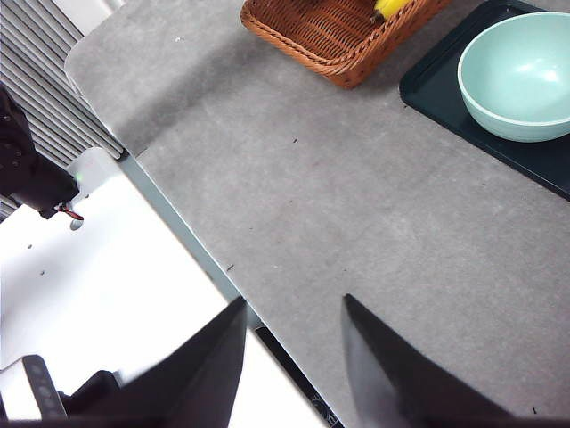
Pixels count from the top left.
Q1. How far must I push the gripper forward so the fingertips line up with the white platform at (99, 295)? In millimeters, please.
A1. About 268mm.

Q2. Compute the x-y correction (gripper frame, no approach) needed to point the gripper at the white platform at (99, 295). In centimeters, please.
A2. Move 20.7cm left and 16.7cm down.

